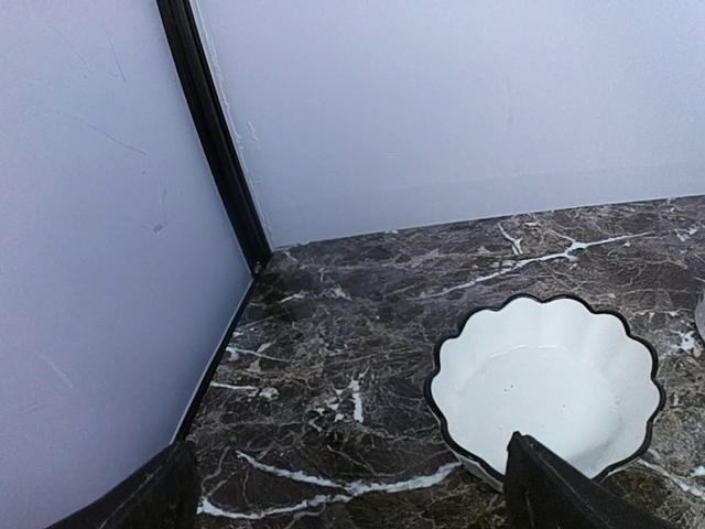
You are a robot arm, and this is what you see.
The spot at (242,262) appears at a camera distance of 19.9 inches.
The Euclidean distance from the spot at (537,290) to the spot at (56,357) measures 15.2 inches.
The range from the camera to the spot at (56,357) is 8.1 inches.
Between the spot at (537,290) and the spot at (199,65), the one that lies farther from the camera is the spot at (199,65).
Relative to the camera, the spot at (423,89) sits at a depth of 15.5 inches.
